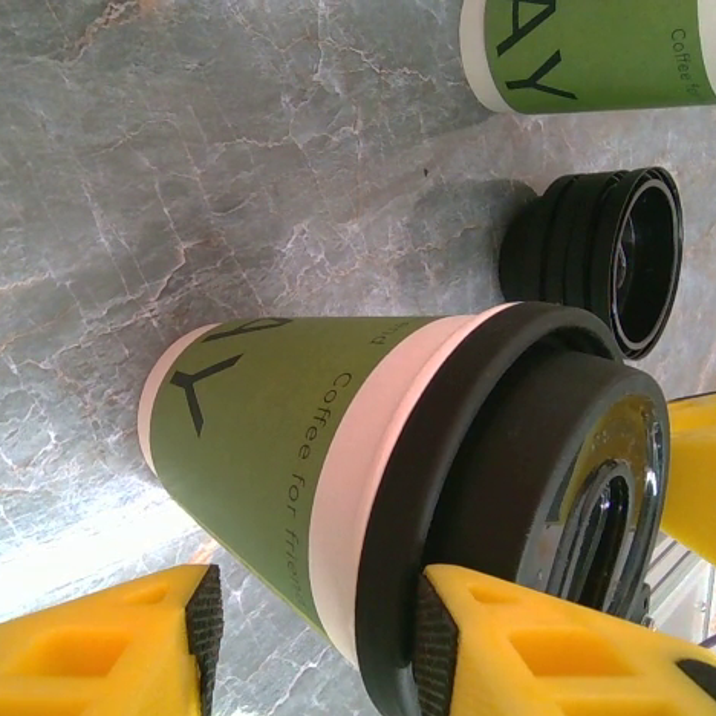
- How far left or right of the fingertips is the lidded green cup at [271, 445]?
- 0.4 inches to the left
- What is the remaining forward travel for the fingers to reach the lidded green cup at [271, 445]?
- roughly 1.3 inches
